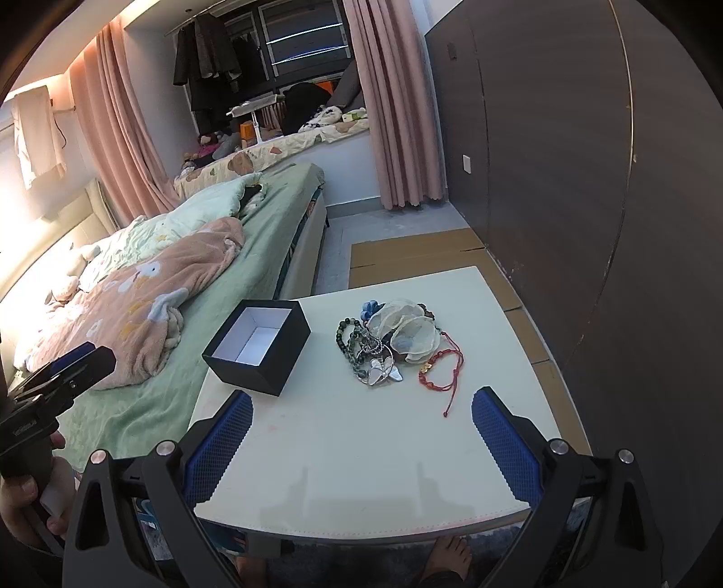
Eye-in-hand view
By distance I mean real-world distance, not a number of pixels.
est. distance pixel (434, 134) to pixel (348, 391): 1662 mm.
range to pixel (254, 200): 1001 mm.
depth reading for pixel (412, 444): 255 mm.
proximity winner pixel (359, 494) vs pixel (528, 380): Pixel (359, 494).
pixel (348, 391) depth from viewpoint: 321 mm.
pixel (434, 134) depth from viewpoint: 1412 mm.
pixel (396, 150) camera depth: 1466 mm.
